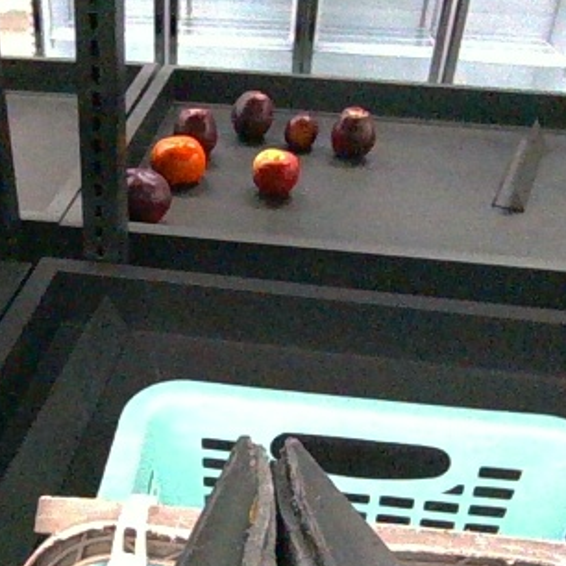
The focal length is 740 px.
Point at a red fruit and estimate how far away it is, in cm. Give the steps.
Position in the image: (276, 165)
Endpoints: (276, 148), (276, 196)
Span in the image = 196 − 148 = 48 px
Physical span ≈ 7.5 cm
Depth = focal length × physical span / span in the image = 740 × 7.5 / 48 = 115.6 cm
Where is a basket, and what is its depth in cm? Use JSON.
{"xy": [481, 470], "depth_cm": 44.6}
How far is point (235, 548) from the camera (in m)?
0.073
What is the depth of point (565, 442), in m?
0.424
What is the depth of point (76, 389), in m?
0.735
